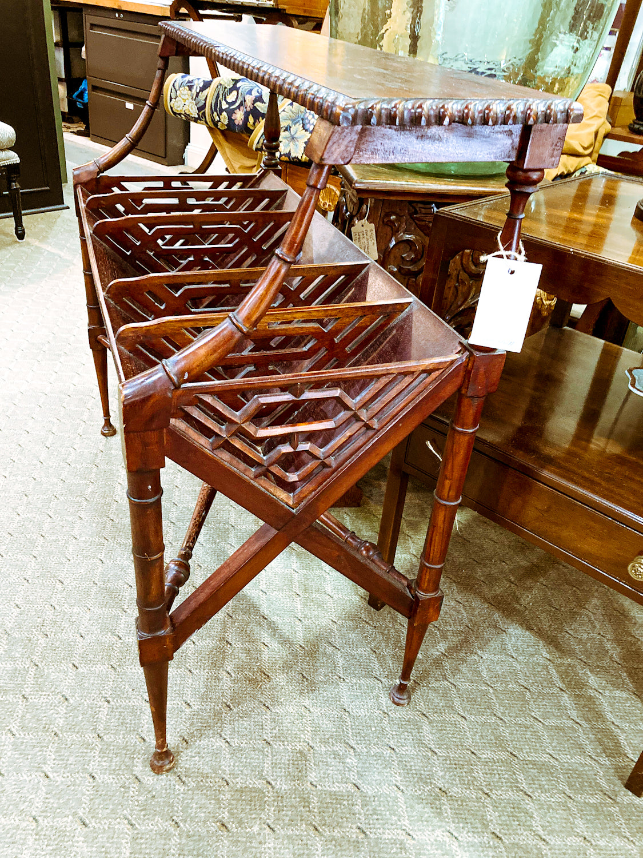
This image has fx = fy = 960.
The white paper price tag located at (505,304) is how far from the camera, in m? About 0.929 m from the camera.
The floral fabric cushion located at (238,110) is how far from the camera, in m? About 2.193 m from the camera.
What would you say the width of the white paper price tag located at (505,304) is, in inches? Somewhere near 2.0 in.
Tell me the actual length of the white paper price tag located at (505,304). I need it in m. Around 0.086 m long.
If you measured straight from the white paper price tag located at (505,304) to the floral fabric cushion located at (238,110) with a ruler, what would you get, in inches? approx 57.1 in
